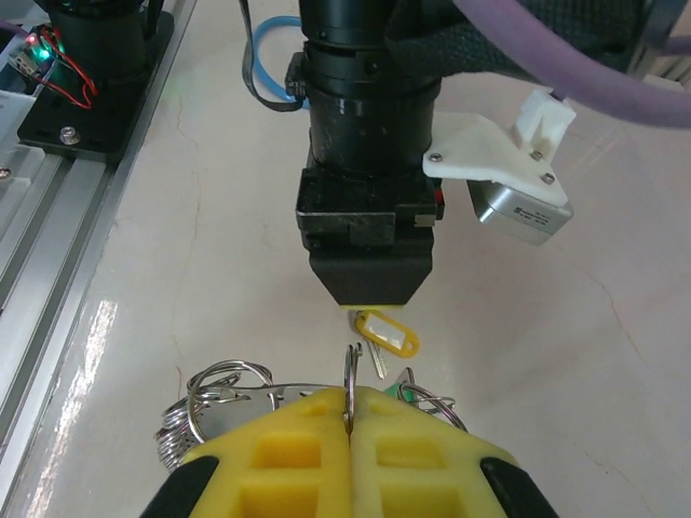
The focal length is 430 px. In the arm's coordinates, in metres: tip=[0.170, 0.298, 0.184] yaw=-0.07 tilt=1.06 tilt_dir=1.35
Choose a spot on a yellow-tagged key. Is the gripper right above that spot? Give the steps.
Yellow-tagged key: pixel (375, 326)
Spot straight below the gripper: (264, 482)
Error right in the image ≈ 0.066 m
Error up in the image ≈ 0.101 m
Image right, in the arm's axes = (cos(yaw), sin(yaw)) = (cos(-0.07), sin(-0.07)) = (0.998, -0.070)
Image up, in the arm's axes = (-sin(yaw), cos(yaw)) = (0.070, 0.998)
Move = error right · image right + error up · image up = 0.066 · (0.998, -0.070) + 0.101 · (0.070, 0.998) = (0.073, 0.096) m
New position = tip + move = (0.170, 0.298) + (0.073, 0.096) = (0.243, 0.394) m
Length of the move = √(0.073² + 0.096²) = 0.121 m
Lined up (within 0.02 m)? 0.121 ≥ 0.02, so no
